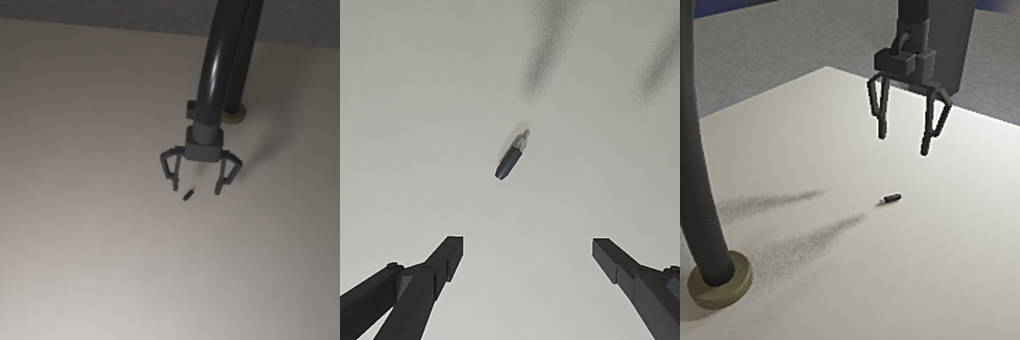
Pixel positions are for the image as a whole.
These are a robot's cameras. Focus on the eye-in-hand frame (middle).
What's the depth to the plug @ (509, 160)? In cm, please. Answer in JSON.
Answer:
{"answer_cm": 24.3}
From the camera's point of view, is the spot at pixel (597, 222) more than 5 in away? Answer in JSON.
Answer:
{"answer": true}
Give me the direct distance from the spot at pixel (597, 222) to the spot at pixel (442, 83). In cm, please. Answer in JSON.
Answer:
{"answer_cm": 19.8}
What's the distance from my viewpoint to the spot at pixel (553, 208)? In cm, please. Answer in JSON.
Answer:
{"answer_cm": 25.9}
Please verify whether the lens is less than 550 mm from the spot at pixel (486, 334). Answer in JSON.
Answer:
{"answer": true}
